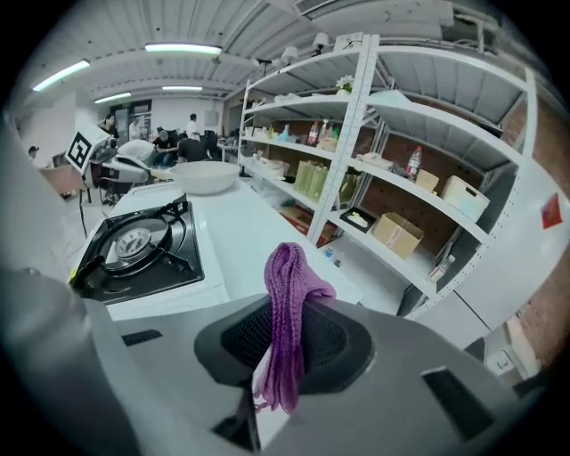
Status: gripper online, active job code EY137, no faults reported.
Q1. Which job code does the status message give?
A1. EY137

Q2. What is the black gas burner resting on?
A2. The black gas burner is on a white counter.

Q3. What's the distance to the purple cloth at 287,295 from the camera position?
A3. 9.1 cm.

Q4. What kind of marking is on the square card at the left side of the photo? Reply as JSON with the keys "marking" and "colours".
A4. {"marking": "blocky square code pattern", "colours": ["black", "white"]}

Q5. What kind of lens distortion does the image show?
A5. Strong fisheye curving, with dark corners

